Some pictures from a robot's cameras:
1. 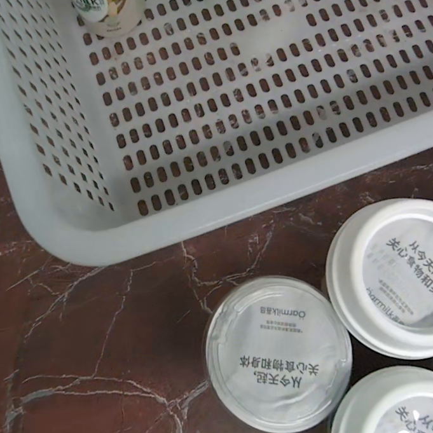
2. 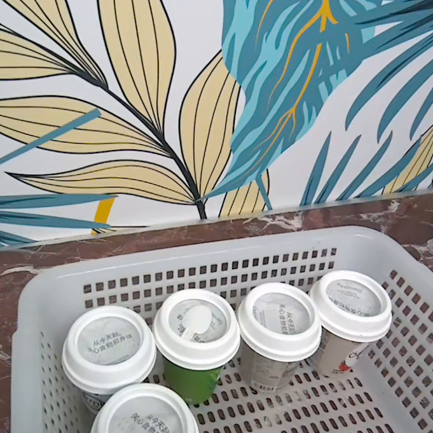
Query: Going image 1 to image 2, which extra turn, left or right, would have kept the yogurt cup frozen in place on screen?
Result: left
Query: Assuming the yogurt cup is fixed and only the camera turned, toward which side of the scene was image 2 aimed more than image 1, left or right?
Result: right
